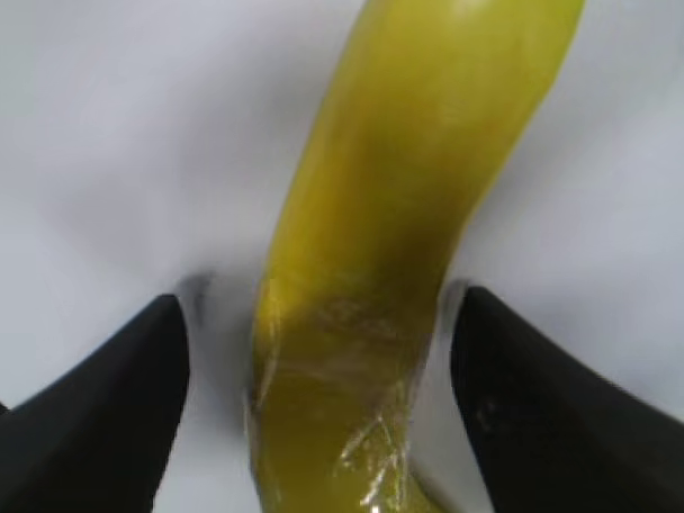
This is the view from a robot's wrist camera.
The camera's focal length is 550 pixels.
[INFO] tip-to-banana seen at <414, 243> offset (cm): 2 right, 2 up and 1 forward
